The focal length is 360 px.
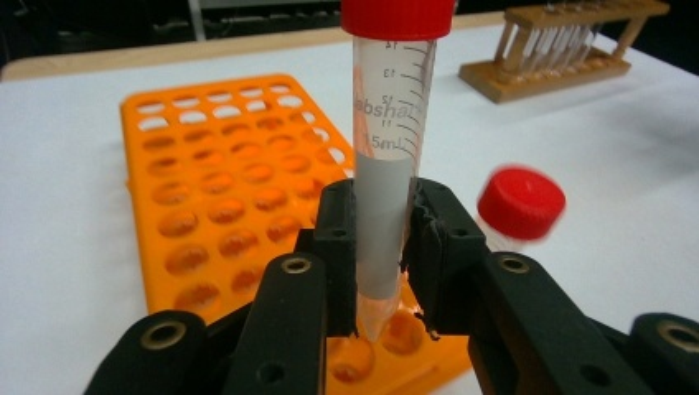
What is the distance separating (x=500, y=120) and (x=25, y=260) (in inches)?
15.30

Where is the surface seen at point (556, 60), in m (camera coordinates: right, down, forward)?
(0.236, -0.158, 0.405)

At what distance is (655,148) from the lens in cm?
34.9

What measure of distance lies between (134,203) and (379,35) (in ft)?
0.538

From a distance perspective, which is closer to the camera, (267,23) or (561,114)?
(561,114)

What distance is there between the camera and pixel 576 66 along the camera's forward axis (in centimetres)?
43.0

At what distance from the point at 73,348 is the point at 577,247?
30.5 cm

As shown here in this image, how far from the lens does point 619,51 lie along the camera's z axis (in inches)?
18.22

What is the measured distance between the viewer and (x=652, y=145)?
1.159 feet

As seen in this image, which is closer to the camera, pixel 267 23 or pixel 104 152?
pixel 104 152

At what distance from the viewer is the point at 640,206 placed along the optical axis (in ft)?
0.937

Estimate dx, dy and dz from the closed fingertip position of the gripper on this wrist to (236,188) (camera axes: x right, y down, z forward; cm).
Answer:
(-7.0, -1.3, 7.7)

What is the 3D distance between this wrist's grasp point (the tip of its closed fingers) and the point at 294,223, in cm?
7.4

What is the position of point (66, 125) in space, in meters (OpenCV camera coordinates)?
(-0.231, -0.060, 0.290)

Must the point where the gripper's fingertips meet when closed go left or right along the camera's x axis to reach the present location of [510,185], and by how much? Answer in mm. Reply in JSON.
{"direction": "right", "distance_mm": 34}

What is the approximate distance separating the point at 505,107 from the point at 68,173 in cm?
39.5

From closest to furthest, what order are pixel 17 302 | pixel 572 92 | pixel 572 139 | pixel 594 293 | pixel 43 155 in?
pixel 17 302
pixel 594 293
pixel 43 155
pixel 572 139
pixel 572 92

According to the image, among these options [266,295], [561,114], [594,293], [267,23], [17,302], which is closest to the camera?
[266,295]

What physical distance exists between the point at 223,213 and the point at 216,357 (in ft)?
0.406

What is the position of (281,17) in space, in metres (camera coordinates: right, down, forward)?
(-0.409, -1.086, 2.131)

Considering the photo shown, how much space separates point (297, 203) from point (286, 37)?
40.1cm

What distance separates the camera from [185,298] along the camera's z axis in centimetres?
14.3

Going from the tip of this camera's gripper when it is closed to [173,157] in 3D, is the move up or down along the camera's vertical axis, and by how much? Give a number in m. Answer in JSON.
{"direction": "up", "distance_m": 0.031}

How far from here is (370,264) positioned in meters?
0.094

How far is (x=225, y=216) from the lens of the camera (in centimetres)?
17.7

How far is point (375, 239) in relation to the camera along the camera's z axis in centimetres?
9.0

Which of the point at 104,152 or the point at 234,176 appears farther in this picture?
the point at 104,152
